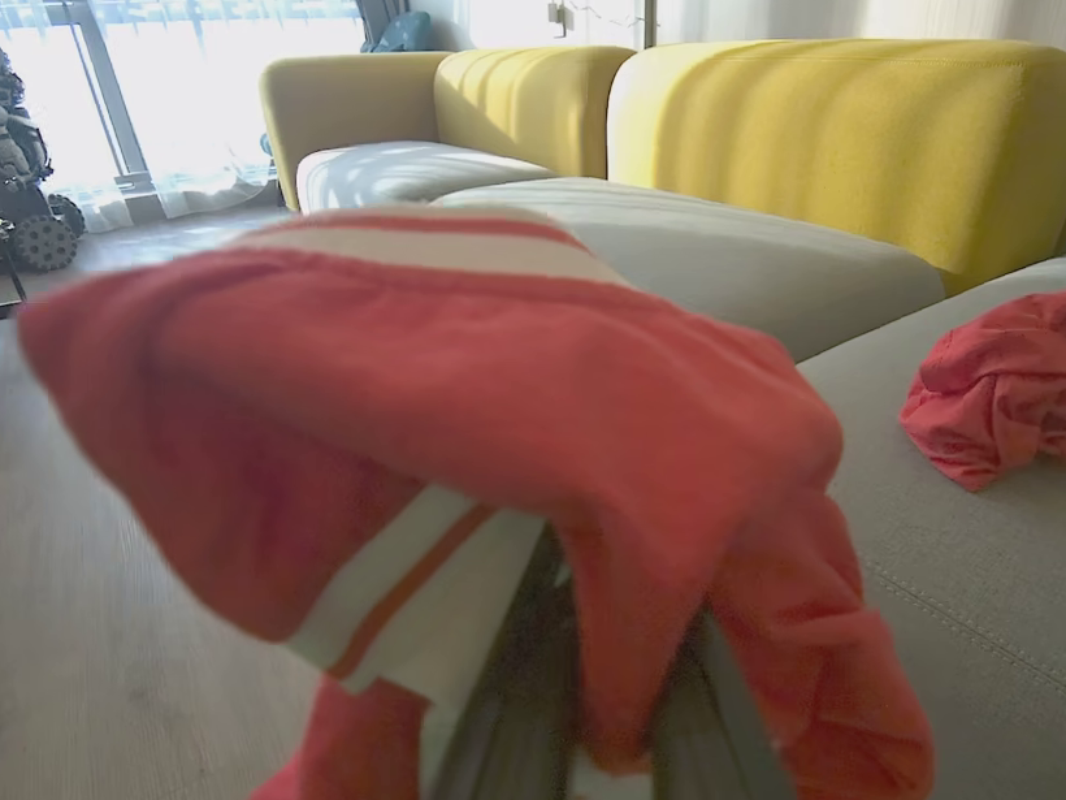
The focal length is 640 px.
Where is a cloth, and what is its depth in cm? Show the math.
Location: (1054, 380)
Edge pixels: (1027, 295), (1057, 456)
Size in pixels = sqrt((1057 - 1027)^2 + (456 - 295)^2) = 164 px
Actual size: about 12.0 cm
Distance = focal length * actual size / size in pixels = 640 * 12.0 / 164 = 46.8 cm
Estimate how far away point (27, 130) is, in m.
2.20
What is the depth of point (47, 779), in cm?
64.6
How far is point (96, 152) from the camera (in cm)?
270.5
